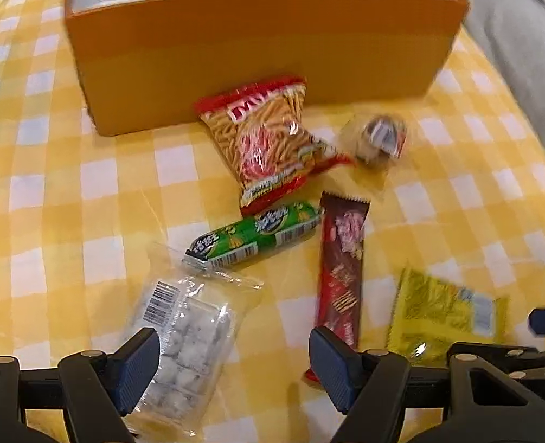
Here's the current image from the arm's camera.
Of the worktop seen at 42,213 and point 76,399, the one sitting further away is the worktop seen at 42,213.
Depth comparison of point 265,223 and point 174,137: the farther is point 174,137.
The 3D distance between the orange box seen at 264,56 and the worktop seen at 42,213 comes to 7 inches.
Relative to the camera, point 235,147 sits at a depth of 10 inches.
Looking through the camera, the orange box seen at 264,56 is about 10 inches away.
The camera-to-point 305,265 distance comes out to 10 inches.
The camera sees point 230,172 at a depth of 11 inches.
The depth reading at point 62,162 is 11 inches.
